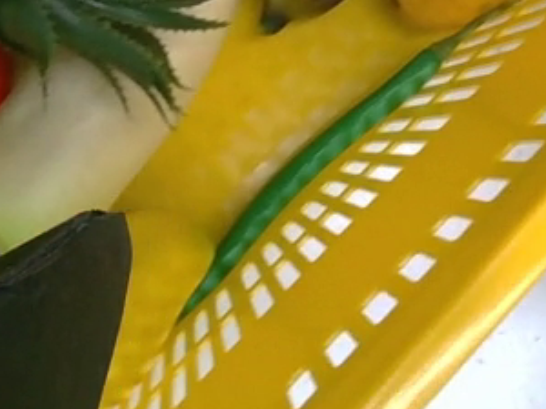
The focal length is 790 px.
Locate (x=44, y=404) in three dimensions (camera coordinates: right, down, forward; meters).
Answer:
(-0.032, 0.028, 0.117)

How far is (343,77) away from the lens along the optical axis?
1.387 ft

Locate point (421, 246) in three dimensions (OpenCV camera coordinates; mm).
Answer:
(45, 13, 234)

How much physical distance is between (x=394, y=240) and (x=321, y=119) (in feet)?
0.579

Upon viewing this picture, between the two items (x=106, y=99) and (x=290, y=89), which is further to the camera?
(x=290, y=89)

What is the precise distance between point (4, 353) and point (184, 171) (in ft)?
1.043

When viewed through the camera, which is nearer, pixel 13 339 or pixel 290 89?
pixel 13 339

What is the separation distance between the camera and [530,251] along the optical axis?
7.64 inches

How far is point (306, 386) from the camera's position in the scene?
0.225 m

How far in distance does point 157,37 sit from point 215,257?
0.391ft

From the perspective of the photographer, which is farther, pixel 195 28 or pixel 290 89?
pixel 290 89

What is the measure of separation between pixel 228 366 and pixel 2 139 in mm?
142

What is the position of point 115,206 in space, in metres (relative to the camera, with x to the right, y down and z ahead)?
(-0.081, 0.001, 0.418)

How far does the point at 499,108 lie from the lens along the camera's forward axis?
27.3cm

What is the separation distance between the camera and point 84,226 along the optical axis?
0.134 meters

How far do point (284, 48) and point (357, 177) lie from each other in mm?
102

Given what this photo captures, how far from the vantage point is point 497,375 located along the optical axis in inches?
17.32

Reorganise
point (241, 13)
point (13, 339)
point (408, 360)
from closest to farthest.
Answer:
1. point (13, 339)
2. point (408, 360)
3. point (241, 13)

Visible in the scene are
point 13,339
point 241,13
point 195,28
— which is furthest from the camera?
point 241,13

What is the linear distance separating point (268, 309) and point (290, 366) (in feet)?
0.215

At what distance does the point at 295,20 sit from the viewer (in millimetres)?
401

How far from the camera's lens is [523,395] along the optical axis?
0.441 m

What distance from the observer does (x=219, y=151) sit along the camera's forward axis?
42.2 centimetres
